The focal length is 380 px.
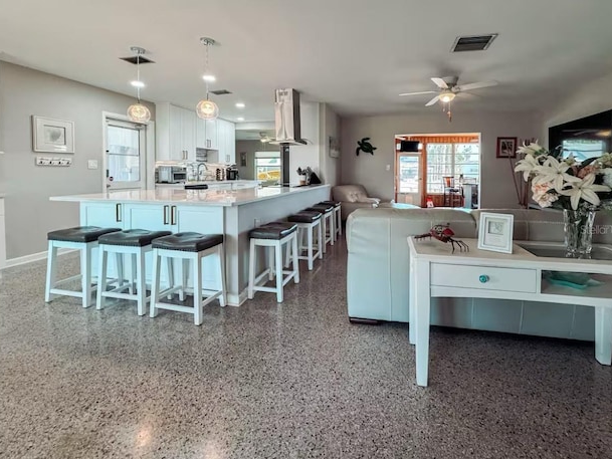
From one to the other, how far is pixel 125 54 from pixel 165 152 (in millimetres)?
2976

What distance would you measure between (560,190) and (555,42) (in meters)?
2.86

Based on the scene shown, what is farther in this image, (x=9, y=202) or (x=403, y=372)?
(x=9, y=202)

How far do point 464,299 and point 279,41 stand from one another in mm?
2967

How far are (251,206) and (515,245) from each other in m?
2.21

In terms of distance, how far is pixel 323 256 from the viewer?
516 centimetres

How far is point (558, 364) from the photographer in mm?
2224

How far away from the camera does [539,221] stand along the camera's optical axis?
2414 mm

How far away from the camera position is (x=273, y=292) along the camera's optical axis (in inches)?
142

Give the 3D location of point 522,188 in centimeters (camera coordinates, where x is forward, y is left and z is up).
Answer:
(841, -477, 91)

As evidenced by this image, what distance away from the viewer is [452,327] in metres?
2.68

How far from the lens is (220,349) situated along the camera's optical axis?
2.45m

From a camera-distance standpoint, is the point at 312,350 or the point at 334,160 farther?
the point at 334,160

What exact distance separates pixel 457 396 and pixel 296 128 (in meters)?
4.84

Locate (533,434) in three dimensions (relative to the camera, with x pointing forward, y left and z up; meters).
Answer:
(1.62, -0.97, -0.87)

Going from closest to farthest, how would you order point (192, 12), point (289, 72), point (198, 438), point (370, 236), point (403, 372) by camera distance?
point (198, 438), point (403, 372), point (370, 236), point (192, 12), point (289, 72)

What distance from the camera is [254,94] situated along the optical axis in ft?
20.9

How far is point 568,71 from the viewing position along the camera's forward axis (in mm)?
4900

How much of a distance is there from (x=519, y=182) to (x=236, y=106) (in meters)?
6.28

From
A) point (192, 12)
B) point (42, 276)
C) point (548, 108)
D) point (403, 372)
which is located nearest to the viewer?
point (403, 372)

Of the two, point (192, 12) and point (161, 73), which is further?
point (161, 73)

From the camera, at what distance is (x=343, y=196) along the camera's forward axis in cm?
783

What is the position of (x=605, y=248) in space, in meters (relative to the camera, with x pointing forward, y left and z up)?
(2.18, -1.72, -0.11)
